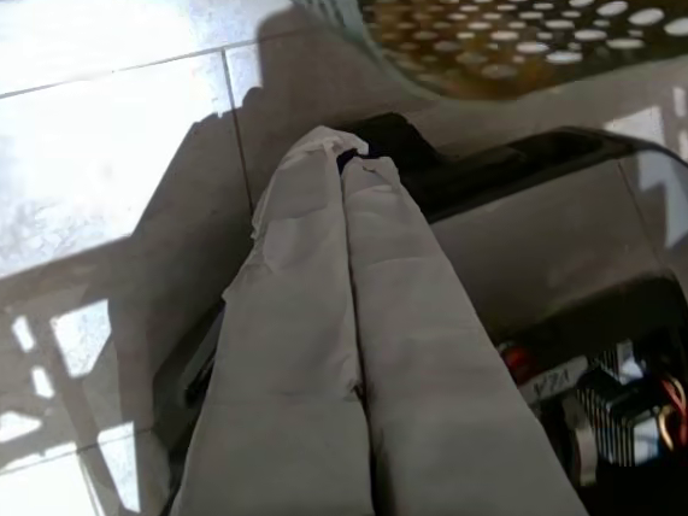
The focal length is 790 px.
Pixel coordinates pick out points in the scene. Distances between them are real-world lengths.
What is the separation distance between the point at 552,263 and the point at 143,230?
0.348 meters

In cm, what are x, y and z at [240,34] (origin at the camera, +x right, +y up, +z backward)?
(-9.6, 20.4, -69.9)

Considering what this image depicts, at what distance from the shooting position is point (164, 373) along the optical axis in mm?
682

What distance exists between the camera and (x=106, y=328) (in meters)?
0.692

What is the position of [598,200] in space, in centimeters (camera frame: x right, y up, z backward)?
(17.6, 4.1, -56.7)

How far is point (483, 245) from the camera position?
546mm

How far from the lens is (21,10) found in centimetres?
62.4

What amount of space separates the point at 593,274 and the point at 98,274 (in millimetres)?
407

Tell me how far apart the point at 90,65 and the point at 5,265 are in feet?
0.623

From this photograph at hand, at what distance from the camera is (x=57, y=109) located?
2.136 feet

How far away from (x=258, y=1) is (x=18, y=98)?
0.230 metres

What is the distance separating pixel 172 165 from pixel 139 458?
279 millimetres

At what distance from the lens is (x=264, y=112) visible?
2.367 feet

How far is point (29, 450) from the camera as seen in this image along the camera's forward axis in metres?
0.698

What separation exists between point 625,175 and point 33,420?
21.09 inches

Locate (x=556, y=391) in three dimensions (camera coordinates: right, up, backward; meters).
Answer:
(0.147, -0.093, -0.577)

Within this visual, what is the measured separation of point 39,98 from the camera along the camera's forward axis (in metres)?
0.643

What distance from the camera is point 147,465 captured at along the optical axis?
74.1cm
